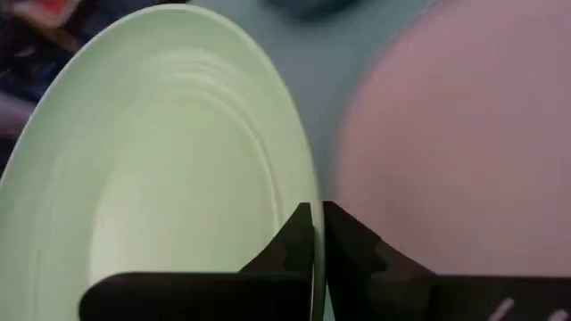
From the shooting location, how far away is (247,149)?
0.441 feet

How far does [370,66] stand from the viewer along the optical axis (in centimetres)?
23.6

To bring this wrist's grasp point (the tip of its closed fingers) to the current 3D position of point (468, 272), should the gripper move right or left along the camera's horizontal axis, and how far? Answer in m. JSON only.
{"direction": "right", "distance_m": 0.080}

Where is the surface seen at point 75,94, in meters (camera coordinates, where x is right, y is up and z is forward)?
(-0.130, 0.043, 0.175)

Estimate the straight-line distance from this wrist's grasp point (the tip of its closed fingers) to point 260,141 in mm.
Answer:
42

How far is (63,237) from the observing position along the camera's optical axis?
0.573ft

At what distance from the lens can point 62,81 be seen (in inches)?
6.83

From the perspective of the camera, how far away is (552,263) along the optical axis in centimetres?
12.7

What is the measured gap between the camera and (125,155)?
171 millimetres

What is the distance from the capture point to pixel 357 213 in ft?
0.582

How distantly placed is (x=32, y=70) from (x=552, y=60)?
260.0 cm

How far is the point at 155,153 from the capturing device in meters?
0.161

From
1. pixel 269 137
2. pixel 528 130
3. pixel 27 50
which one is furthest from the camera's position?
pixel 27 50

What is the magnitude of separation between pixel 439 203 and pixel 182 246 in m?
0.140

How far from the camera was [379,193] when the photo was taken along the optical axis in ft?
0.576

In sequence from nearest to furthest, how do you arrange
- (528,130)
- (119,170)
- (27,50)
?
(528,130)
(119,170)
(27,50)

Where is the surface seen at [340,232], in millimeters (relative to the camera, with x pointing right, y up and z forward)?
(14, -19, 79)

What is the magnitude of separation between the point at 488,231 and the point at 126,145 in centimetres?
20.4

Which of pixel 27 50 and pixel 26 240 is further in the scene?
pixel 27 50

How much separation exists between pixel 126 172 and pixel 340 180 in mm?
132

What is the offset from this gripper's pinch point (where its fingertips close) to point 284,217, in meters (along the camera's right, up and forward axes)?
(-0.012, -0.003, 0.012)

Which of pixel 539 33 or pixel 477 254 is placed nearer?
pixel 477 254

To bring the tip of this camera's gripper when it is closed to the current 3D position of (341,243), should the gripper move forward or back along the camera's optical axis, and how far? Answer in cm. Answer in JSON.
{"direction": "back", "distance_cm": 3.6}

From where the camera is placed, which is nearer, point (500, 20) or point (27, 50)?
point (500, 20)

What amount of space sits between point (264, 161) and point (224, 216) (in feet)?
0.111

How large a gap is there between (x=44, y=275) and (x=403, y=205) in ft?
0.708

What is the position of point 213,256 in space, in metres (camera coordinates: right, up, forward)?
(-0.036, -0.044, 0.138)
